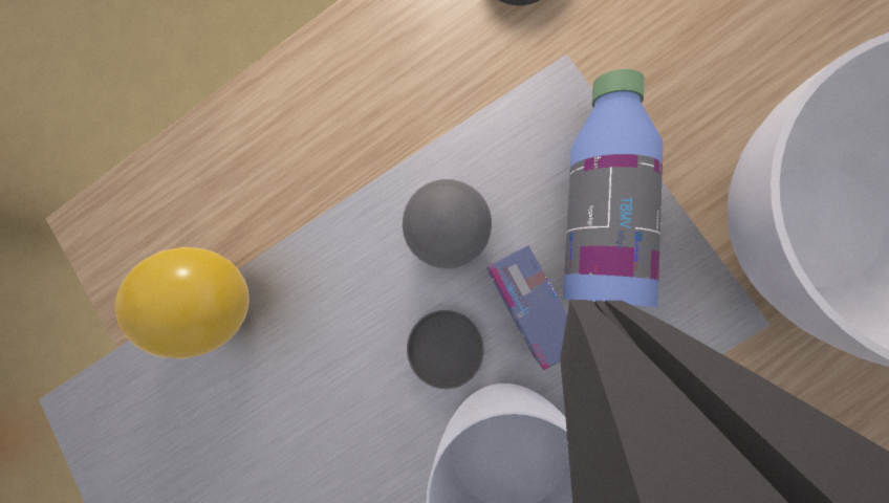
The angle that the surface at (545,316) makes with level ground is 0 deg.
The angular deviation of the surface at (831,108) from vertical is 31 deg.
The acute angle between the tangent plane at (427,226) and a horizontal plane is 22 deg.
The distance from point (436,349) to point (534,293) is 8.4 cm.
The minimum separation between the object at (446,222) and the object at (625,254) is 4.7 cm.
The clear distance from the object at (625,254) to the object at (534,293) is 0.6 cm.
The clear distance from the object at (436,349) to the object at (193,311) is 10.9 cm.
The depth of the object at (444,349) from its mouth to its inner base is 0.8 cm.
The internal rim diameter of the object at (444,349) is 4.9 cm.
